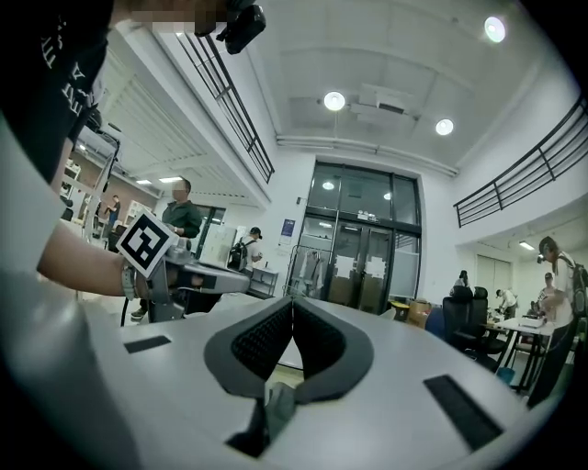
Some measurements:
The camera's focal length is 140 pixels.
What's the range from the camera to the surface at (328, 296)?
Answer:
I'd estimate 3320 mm.
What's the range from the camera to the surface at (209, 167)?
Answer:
I'd estimate 2664 mm.
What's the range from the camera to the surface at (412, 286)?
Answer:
I'd estimate 3001 mm.
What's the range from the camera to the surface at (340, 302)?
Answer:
I'd estimate 3236 mm.
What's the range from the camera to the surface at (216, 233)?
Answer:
I'd estimate 3466 mm.
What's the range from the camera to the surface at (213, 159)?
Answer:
I'd estimate 1929 mm.
